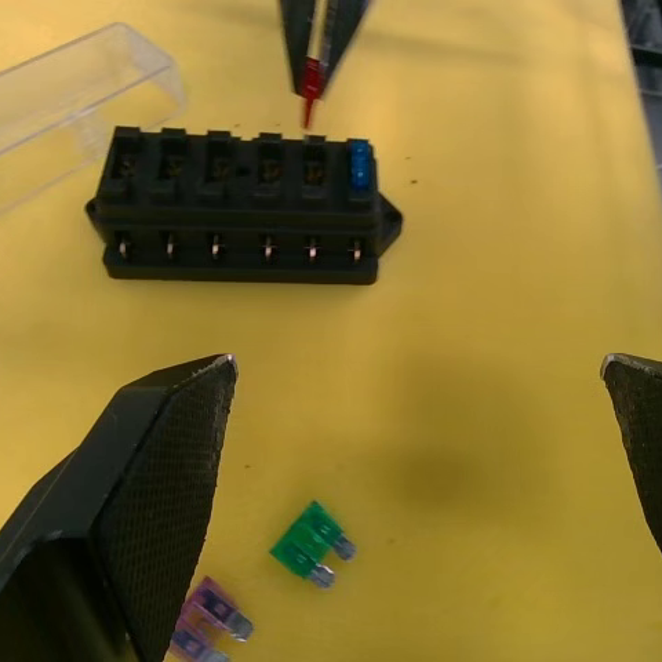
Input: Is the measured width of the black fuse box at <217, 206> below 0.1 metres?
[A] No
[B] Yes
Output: [B]
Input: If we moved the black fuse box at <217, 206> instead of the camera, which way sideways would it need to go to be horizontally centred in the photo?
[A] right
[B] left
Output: [A]
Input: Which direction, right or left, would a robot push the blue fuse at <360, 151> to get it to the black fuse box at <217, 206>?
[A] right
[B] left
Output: [B]
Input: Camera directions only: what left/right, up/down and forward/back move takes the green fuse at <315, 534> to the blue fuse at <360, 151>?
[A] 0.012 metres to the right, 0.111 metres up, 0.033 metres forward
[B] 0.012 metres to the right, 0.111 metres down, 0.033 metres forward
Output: [A]
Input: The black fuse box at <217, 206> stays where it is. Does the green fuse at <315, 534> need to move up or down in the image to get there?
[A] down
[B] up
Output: [B]
